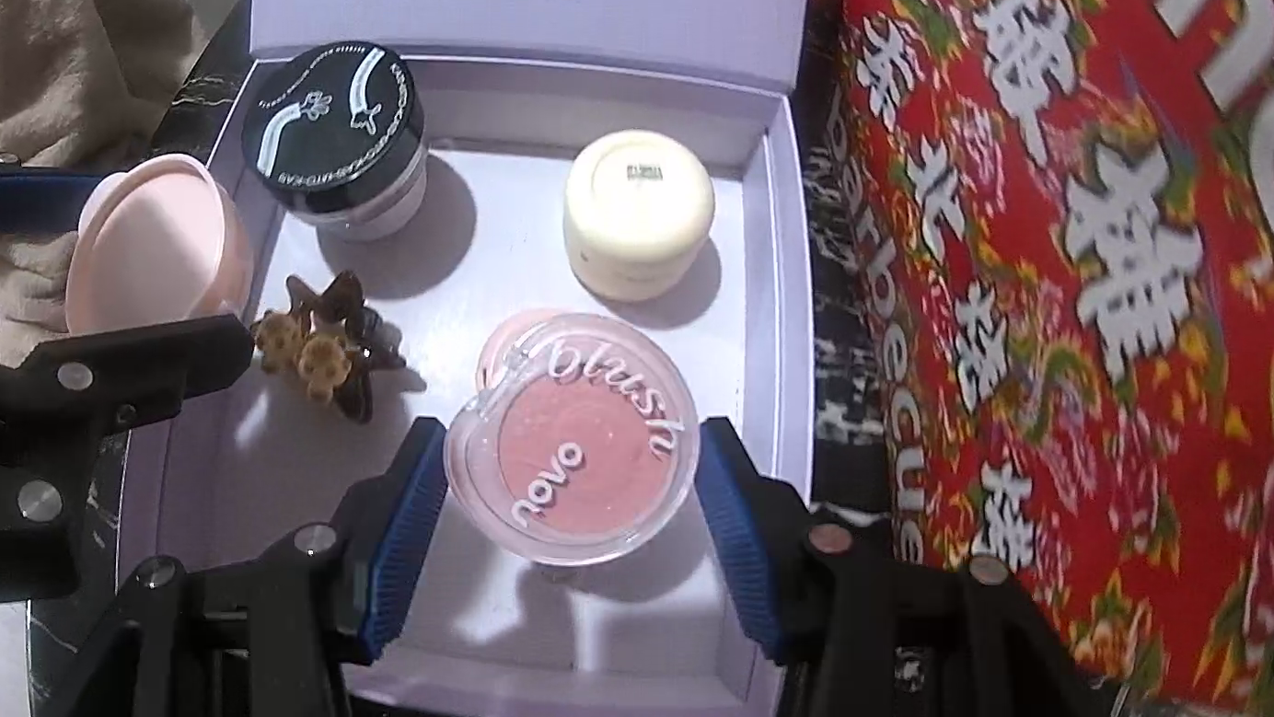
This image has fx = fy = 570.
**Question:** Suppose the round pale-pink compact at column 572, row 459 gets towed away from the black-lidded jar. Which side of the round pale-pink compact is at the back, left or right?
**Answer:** left

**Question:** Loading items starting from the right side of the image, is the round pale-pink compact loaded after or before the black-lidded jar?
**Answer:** before

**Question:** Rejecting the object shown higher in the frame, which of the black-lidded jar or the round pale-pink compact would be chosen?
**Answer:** the round pale-pink compact

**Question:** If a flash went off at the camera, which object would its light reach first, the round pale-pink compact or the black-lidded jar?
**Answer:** the round pale-pink compact

